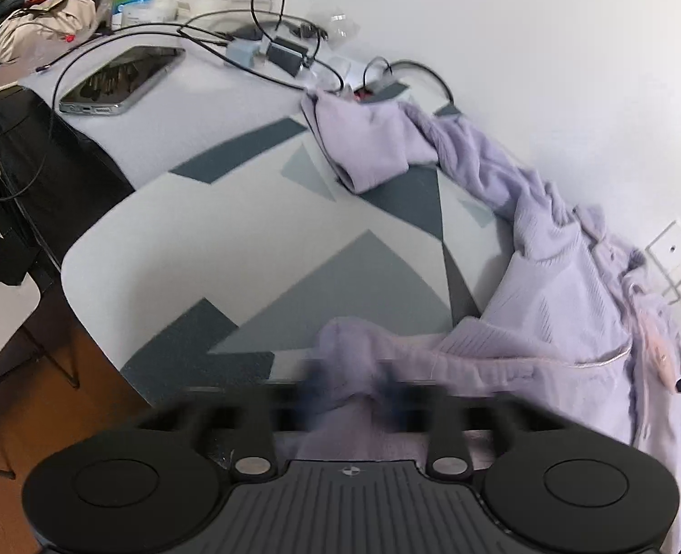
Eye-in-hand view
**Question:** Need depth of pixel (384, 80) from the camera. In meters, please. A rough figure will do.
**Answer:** Roughly 0.56m from the viewpoint.

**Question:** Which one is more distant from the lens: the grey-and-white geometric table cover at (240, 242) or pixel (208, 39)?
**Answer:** Pixel (208, 39) is the farther one.

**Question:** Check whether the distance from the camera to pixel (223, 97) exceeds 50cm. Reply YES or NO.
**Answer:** NO.

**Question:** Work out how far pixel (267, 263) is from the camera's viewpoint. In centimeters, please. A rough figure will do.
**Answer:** Somewhere near 24cm.

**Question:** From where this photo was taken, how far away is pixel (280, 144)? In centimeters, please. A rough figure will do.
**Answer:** Roughly 32cm from the viewpoint.

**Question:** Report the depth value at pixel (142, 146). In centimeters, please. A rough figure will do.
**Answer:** Depth: 25cm.

